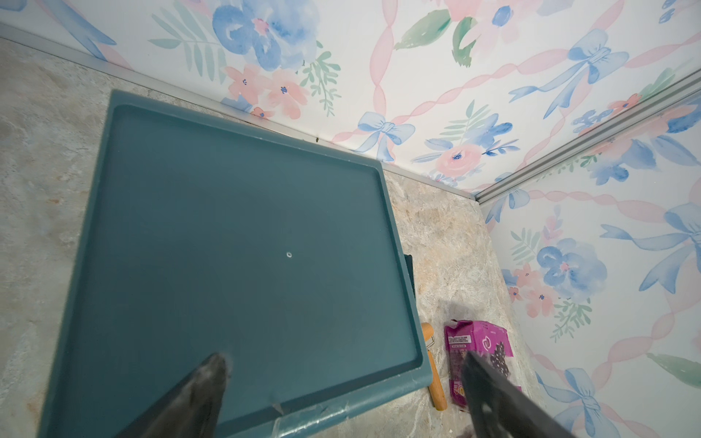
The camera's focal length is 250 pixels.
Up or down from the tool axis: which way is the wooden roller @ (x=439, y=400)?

down

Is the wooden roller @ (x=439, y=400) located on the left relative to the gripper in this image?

no

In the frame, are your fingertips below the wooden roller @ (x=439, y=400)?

no

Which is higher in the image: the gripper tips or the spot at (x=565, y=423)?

the gripper tips

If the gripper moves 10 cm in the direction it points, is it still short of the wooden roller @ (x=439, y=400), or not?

yes

